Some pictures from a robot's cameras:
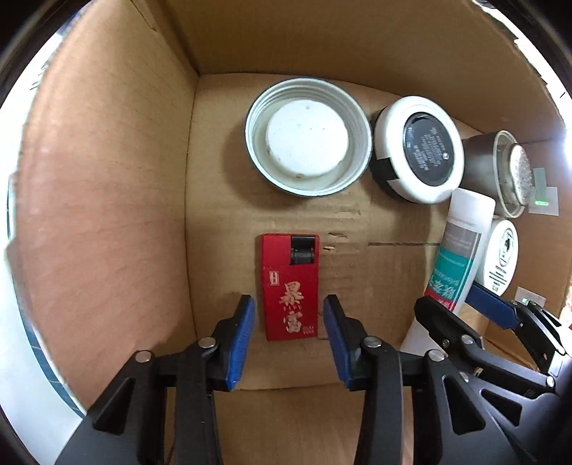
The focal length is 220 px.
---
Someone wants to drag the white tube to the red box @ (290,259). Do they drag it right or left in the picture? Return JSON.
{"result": "left"}
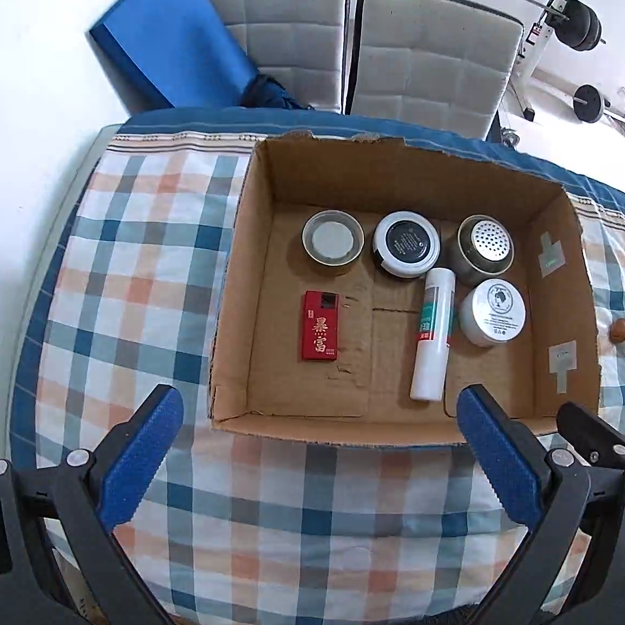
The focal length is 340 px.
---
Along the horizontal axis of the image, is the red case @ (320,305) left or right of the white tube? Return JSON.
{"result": "left"}
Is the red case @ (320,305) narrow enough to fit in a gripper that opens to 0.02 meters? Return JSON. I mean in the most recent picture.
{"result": false}
